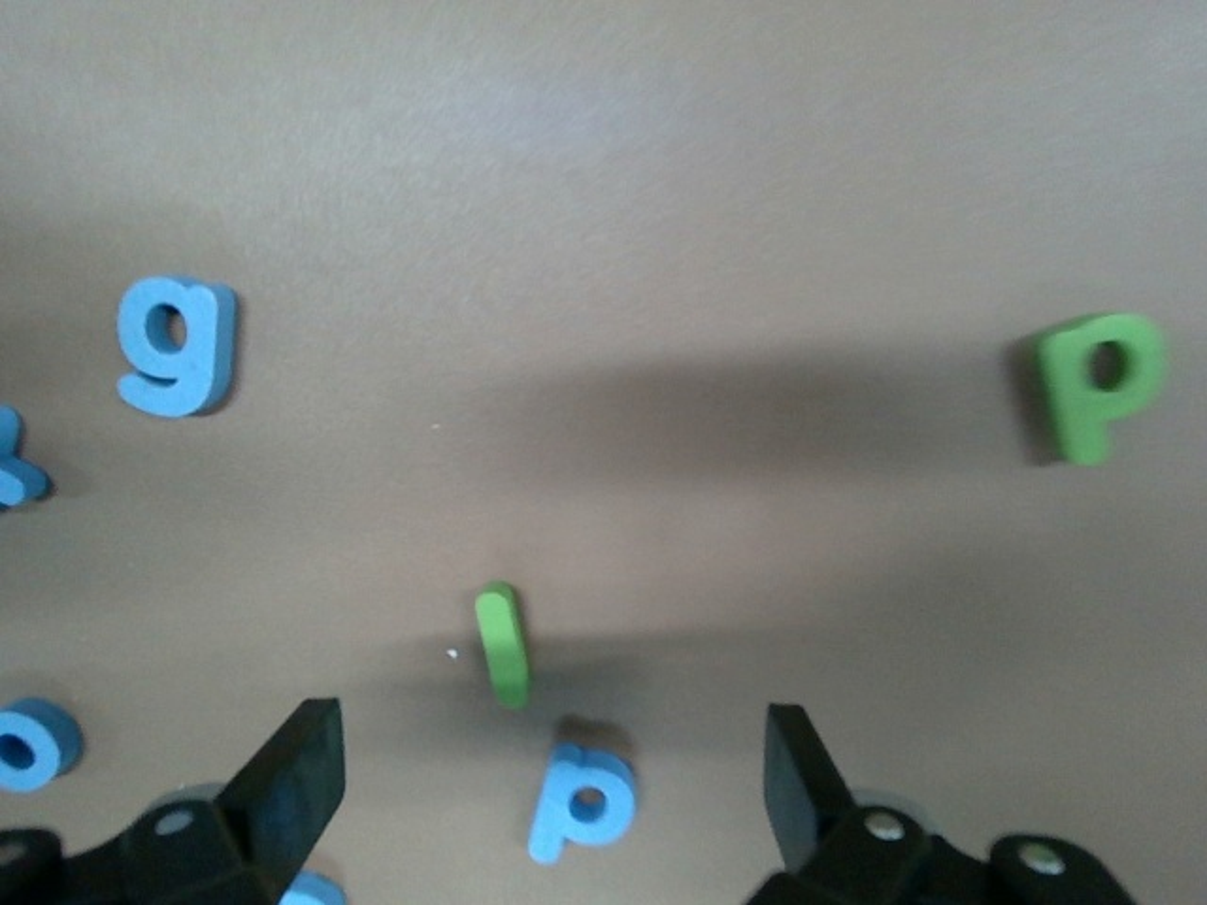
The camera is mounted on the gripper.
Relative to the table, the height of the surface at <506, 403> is 0.0 centimetres.
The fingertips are 3.1 centimetres off the table.
